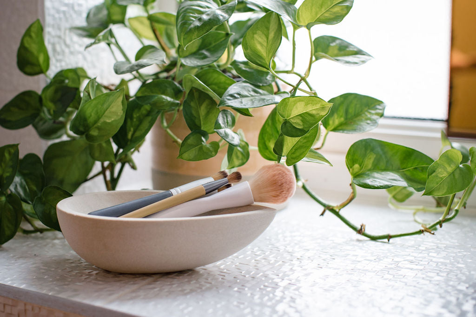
Of the ceramic bowl near 155,234 and the plant pot near 205,167, the camera is closer to the ceramic bowl.
From the viewpoint of this photo, the bowl rim is 54.9 cm away.
Of the point at 298,101 and the plant stem near 387,236, the camera is farther from the plant stem near 387,236.
Of the white brush handle near 211,202 and the point at 94,60, the one with the larger depth is the point at 94,60.
